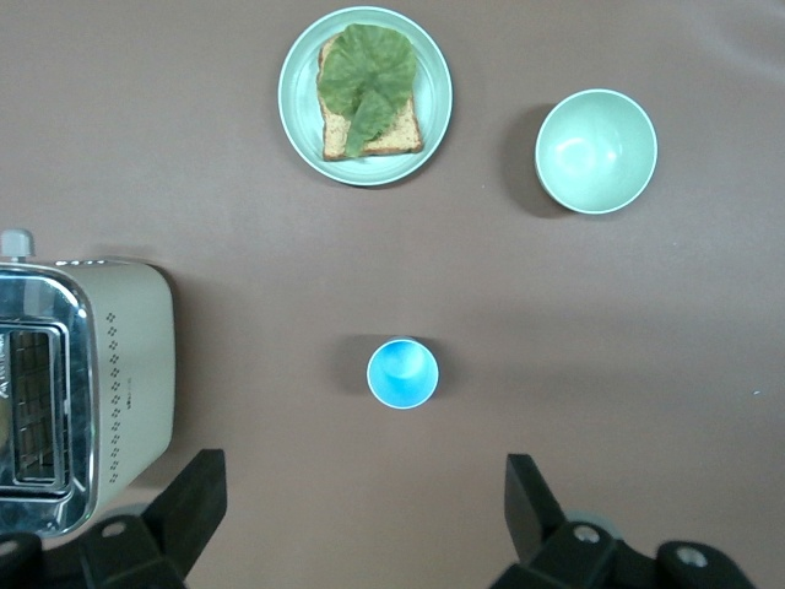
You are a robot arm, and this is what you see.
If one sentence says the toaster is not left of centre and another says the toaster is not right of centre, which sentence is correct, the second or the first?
the second
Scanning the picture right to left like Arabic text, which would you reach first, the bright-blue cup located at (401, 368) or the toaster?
the bright-blue cup
